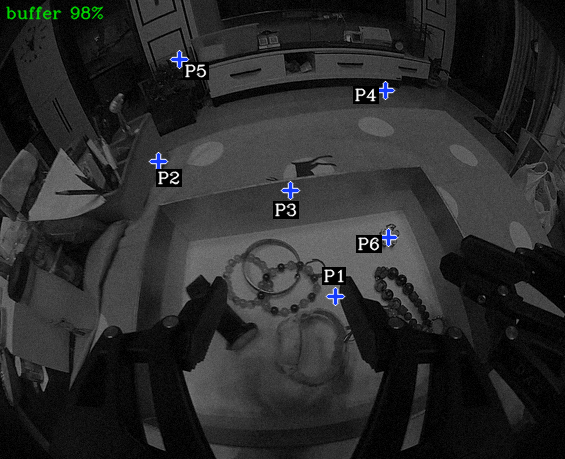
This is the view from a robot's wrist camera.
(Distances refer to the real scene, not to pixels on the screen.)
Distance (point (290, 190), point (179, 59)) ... 1.95 meters
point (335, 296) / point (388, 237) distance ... 0.08 meters
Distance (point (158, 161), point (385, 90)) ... 1.93 meters
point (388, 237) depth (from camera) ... 0.21 meters
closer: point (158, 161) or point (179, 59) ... point (158, 161)
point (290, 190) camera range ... 0.20 meters
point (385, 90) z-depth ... 1.49 meters
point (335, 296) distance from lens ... 0.20 meters
